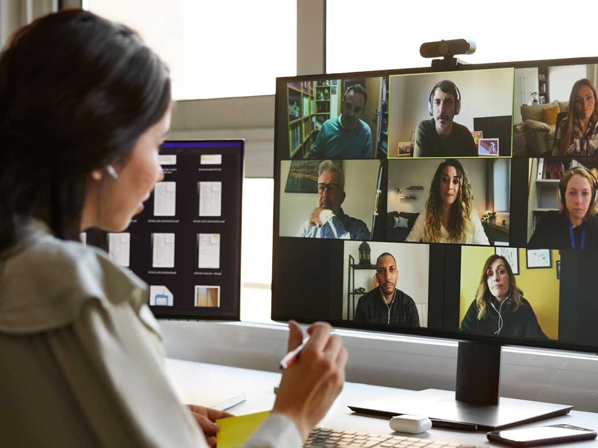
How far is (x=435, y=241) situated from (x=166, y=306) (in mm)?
591

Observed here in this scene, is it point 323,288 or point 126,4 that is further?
point 126,4

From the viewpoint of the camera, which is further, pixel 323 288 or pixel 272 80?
pixel 272 80

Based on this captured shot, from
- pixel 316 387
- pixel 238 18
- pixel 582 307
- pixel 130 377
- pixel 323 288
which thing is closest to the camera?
pixel 130 377

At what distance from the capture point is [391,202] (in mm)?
1325

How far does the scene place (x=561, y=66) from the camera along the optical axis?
1.20 m

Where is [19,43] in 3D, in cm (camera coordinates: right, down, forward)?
(-29, -19, 82)

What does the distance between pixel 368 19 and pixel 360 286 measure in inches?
29.5

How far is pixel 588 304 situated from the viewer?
3.88ft

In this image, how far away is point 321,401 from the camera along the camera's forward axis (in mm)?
930

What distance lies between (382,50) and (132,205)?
103 centimetres

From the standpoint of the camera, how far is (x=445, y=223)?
4.18 ft

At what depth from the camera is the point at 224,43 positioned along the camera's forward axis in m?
2.12

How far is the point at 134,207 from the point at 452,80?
1.90ft

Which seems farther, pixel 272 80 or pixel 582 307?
pixel 272 80

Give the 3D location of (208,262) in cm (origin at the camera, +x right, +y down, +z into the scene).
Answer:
(-18, 8, 156)

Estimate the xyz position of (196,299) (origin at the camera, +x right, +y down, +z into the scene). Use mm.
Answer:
(-203, 150, 1569)

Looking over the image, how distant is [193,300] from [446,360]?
0.52 meters

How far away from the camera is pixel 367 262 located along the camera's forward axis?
135 centimetres

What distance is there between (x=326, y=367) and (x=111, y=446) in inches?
13.6

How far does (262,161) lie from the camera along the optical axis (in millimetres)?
1923

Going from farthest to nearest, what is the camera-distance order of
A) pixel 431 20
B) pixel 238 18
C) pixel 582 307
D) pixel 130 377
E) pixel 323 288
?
pixel 238 18 > pixel 431 20 > pixel 323 288 > pixel 582 307 > pixel 130 377

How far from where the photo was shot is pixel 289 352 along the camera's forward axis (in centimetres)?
103
